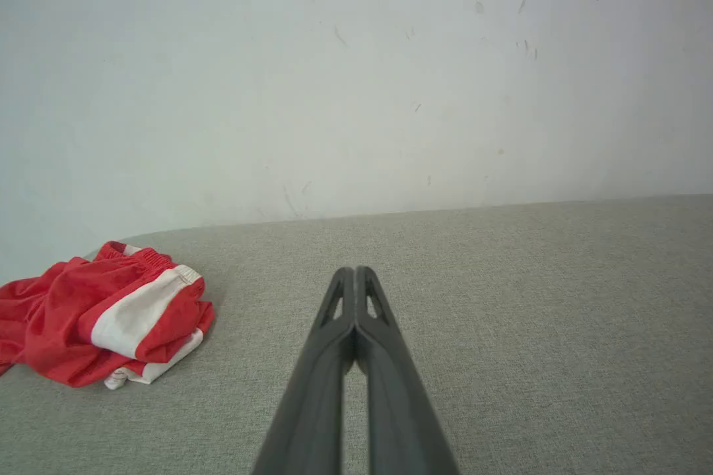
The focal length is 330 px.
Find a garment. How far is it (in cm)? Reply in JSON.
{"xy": [87, 320], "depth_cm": 23.7}
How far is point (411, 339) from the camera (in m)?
0.265
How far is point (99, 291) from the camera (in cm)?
25.9
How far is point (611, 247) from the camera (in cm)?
36.1
